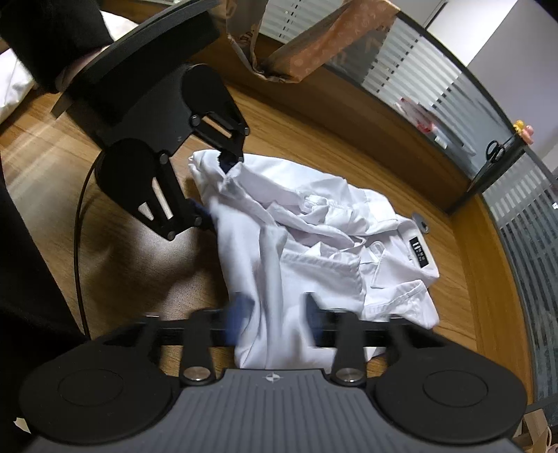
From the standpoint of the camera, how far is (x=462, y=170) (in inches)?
22.49

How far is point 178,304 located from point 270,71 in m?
0.513

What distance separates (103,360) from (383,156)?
0.701 meters

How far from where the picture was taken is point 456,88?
1.423 ft

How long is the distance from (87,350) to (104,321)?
17.5 centimetres

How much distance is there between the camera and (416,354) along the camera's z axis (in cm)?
6.2

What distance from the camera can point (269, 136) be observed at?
0.466 metres

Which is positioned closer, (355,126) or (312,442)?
(312,442)

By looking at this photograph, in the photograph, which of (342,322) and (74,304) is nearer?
(342,322)

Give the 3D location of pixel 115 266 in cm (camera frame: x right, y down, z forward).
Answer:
(-15.3, 2.7, 23.0)

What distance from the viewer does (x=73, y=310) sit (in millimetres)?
186

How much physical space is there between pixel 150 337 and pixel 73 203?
255mm

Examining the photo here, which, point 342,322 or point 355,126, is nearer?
point 342,322

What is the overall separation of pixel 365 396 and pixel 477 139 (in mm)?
753

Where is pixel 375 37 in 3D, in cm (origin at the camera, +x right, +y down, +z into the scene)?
(23.1, -43.9, 41.4)

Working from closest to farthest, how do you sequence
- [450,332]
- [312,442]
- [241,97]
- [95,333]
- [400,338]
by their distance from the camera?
[312,442], [400,338], [95,333], [450,332], [241,97]

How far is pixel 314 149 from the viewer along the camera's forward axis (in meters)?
0.510

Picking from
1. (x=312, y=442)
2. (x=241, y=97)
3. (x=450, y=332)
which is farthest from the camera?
(x=241, y=97)

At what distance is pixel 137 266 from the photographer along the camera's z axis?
240mm

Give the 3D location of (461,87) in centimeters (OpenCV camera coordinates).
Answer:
(45.7, -36.0, 42.6)

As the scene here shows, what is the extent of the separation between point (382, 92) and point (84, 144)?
23.74 inches

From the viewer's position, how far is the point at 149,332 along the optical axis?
79mm

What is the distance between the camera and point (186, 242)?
0.279 metres
